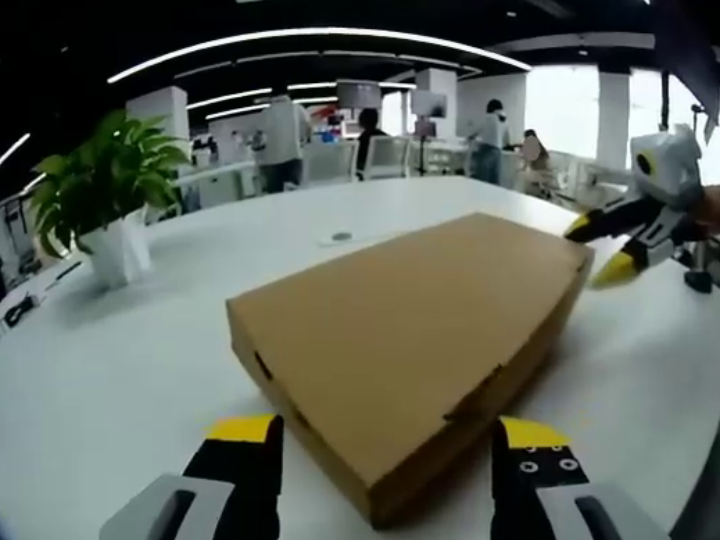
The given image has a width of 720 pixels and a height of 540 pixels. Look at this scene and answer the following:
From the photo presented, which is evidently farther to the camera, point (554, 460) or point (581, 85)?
point (581, 85)

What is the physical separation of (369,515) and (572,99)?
17.290 feet

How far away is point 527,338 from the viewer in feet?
0.441

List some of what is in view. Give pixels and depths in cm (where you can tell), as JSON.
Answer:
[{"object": "white round table", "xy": [96, 349]}, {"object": "closed brown cardboard shoe box", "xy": [415, 336], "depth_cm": 14.6}, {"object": "potted green plant", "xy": [103, 204]}]

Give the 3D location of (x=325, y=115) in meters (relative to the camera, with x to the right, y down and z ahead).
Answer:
(-0.852, -3.492, 6.000)

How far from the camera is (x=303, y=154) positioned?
2.026 meters

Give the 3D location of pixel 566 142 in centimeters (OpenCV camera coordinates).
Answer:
(320.2, -210.0, 348.6)

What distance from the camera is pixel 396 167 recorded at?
2.582m

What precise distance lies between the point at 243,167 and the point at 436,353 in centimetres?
321.3

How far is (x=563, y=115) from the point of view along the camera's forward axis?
11.083ft

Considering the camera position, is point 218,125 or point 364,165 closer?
point 364,165

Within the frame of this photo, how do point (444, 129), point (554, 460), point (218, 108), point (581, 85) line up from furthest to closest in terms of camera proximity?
point (218, 108) → point (444, 129) → point (581, 85) → point (554, 460)

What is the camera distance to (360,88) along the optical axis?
9.247ft

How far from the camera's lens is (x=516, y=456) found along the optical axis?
67 millimetres

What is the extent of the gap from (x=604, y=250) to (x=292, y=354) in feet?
2.037

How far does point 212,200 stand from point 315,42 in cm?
318.3

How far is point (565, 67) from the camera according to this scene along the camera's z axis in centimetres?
299.0

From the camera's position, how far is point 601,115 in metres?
2.771
